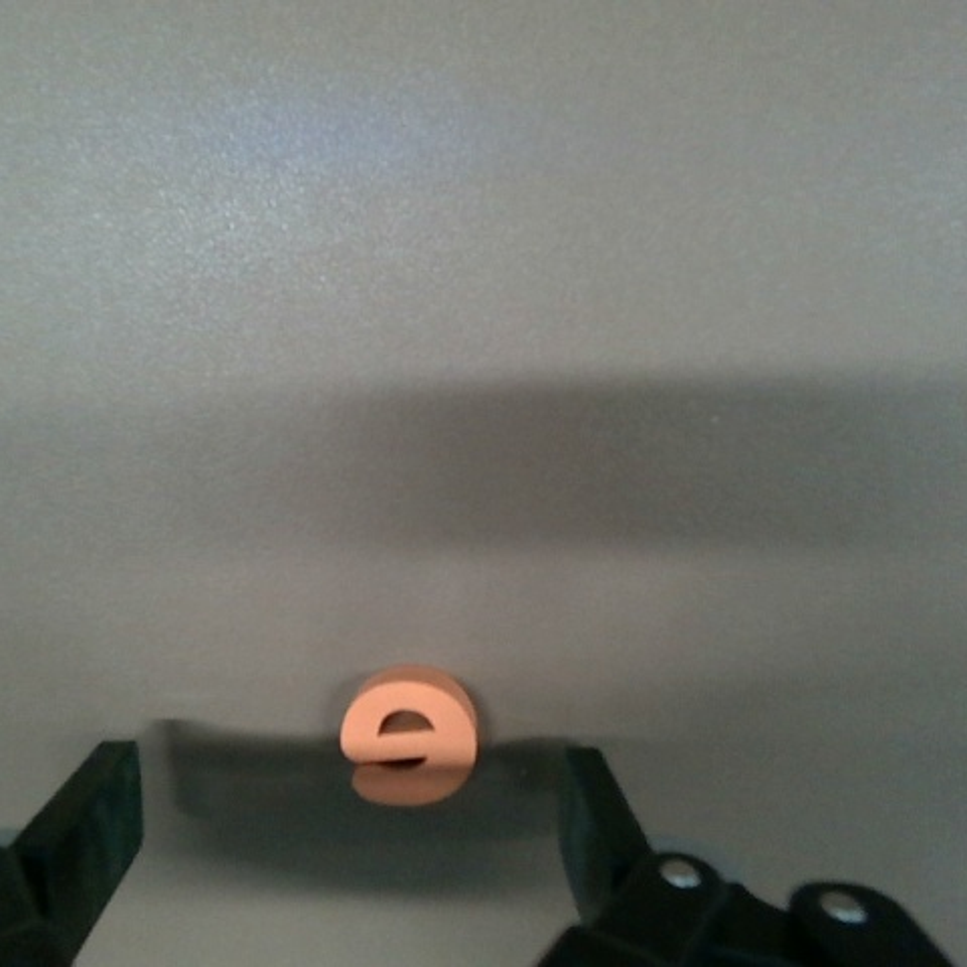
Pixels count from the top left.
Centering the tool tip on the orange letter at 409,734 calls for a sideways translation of 0.011 metres to the right.
